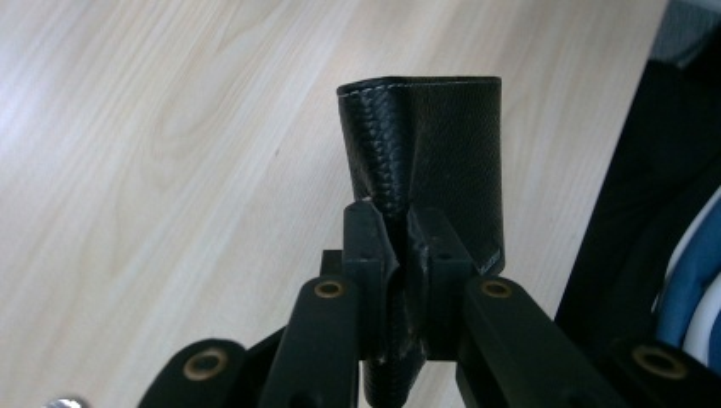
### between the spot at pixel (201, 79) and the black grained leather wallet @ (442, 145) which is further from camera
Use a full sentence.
Of the spot at pixel (201, 79) and the black grained leather wallet @ (442, 145), the more distant from the viewpoint is the spot at pixel (201, 79).

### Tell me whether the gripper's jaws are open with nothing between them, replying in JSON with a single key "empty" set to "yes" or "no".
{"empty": "no"}

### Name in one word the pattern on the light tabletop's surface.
Woodgrain

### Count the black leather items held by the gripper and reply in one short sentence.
The gripper is holding one black leather item.

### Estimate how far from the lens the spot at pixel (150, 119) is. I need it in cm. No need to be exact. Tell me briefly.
The depth of the spot at pixel (150, 119) is 23 centimetres.

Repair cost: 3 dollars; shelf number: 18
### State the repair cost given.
3 dollars

